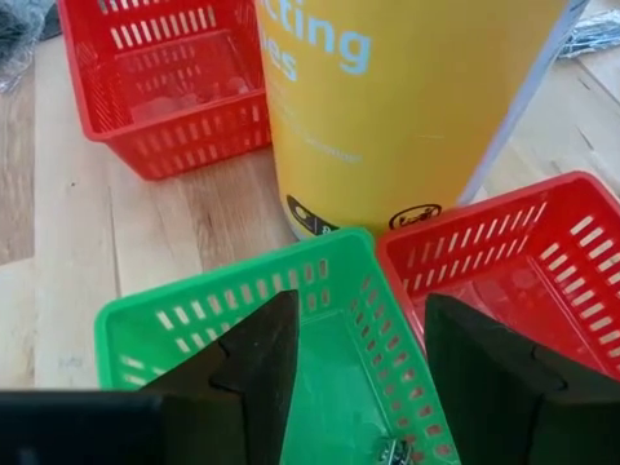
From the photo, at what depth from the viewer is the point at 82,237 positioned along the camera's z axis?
241mm

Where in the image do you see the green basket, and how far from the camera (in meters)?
(328, 355), 0.206 meters

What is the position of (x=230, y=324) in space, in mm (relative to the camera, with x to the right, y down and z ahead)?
(-38, 44, 200)

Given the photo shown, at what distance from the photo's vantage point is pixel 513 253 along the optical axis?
8.84 inches

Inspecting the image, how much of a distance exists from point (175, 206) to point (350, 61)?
16.7 cm

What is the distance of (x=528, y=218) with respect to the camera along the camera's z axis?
203mm

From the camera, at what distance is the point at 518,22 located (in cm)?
10.5

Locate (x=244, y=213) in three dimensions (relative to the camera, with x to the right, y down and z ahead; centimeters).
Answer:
(-3.8, -1.1, 24.9)

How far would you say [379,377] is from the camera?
19.5 centimetres

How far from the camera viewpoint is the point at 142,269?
0.757 ft

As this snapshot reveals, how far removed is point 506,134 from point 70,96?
11.34 inches

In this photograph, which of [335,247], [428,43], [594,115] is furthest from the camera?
[594,115]

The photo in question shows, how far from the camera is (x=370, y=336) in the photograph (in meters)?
0.19

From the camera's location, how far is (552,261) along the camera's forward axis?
0.719 ft

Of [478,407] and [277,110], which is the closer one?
[478,407]

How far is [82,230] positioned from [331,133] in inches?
6.87

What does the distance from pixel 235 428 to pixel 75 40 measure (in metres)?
0.26

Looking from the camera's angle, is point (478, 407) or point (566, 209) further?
point (566, 209)
